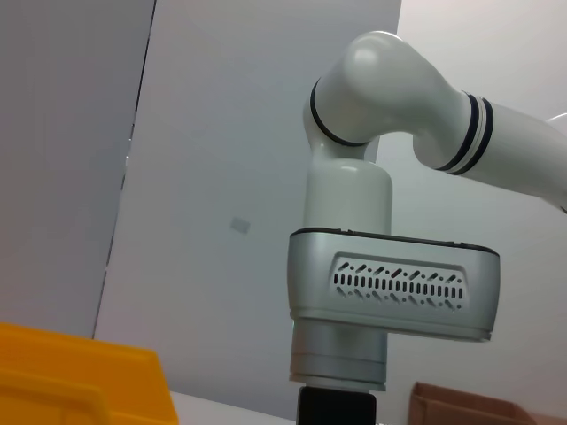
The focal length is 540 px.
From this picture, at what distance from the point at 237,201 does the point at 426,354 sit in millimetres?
1671

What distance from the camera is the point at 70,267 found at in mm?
773

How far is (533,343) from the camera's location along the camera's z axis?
222.7cm

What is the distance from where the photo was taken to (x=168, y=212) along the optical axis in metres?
0.871

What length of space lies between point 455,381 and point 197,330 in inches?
67.65

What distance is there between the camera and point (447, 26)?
88.37 inches

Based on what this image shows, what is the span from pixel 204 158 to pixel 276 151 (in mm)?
118

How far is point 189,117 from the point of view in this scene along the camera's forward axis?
2.886 ft

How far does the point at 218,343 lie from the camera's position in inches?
33.80

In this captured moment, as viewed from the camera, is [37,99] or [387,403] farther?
[387,403]

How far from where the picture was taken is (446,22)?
2246 millimetres

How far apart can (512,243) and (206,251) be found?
172.5cm

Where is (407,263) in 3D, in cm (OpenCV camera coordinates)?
(8.8, 3.3, 36.7)

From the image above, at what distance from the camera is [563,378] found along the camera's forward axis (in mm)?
2222

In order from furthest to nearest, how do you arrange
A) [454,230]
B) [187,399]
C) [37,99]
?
[454,230]
[187,399]
[37,99]

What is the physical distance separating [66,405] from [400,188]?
1979 mm

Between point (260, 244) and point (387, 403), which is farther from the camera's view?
point (387, 403)

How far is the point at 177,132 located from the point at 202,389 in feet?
1.353

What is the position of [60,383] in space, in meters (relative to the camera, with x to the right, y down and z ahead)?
(-0.161, 0.125, 0.405)

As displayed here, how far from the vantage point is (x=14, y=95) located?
607 mm

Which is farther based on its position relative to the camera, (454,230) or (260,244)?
(454,230)

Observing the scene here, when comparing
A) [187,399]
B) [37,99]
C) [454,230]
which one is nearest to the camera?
[37,99]

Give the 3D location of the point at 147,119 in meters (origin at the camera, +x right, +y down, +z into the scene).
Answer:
(-0.211, -0.157, 0.879)
